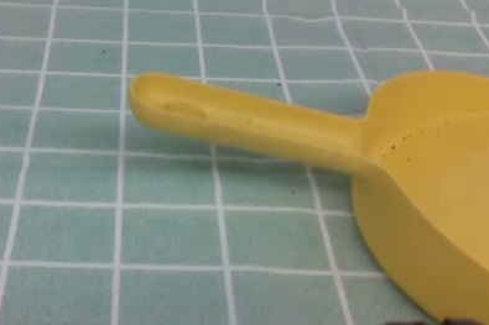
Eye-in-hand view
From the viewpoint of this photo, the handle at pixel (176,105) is 335 millimeters away.
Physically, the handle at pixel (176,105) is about 106 millimeters in length.
